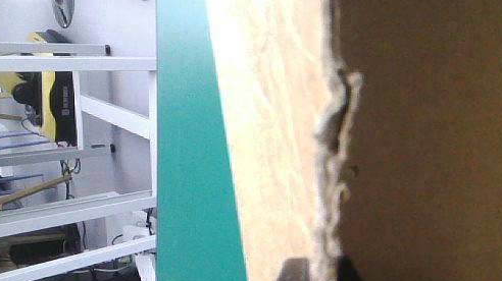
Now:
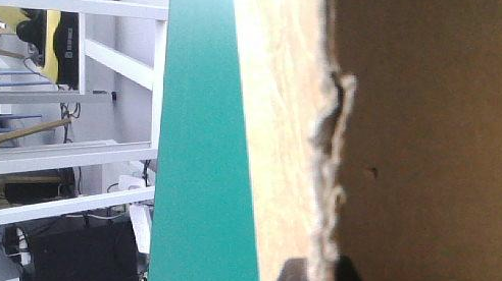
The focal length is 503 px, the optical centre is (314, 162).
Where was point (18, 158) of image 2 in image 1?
[22, 218]
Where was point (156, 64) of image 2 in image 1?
[151, 113]
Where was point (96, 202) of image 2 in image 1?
[102, 255]
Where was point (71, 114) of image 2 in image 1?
[72, 170]
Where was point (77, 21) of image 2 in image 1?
[71, 79]
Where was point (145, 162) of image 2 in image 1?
[148, 210]
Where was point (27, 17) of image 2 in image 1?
[22, 80]
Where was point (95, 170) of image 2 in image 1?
[99, 224]
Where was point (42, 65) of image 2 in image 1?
[40, 125]
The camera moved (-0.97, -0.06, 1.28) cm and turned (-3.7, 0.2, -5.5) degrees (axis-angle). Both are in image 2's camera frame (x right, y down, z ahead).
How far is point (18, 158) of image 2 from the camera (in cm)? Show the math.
In image 1: (22, 218)
Lens distortion: small
With the camera's turn undone = (22, 218) rotated by (3.7, -0.2, 5.5) degrees = (18, 157)
Parallax in y = 157 - 158 = -1 px, too small to triangulate
Depth by eye ~ 220.8 cm
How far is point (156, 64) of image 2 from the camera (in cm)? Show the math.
In image 1: (151, 113)
Lens distortion: small
With the camera's turn undone = (151, 113) rotated by (3.7, -0.2, 5.5) degrees = (155, 64)
Parallax in x = 155 - 156 = -1 px, too small to triangulate
Depth by eye ~ 228.0 cm
